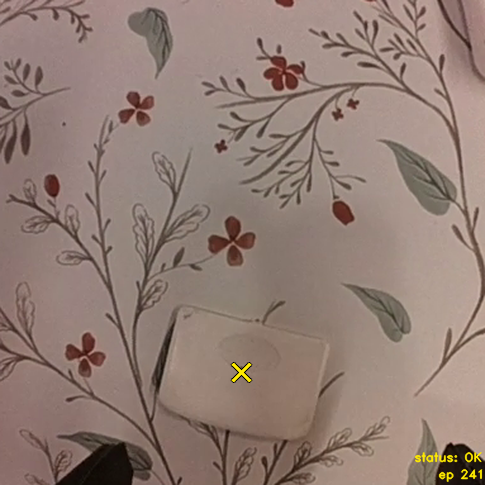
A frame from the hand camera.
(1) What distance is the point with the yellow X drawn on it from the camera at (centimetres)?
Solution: Looks like 13.1 centimetres.
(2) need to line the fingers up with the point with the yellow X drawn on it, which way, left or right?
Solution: Left, I think.
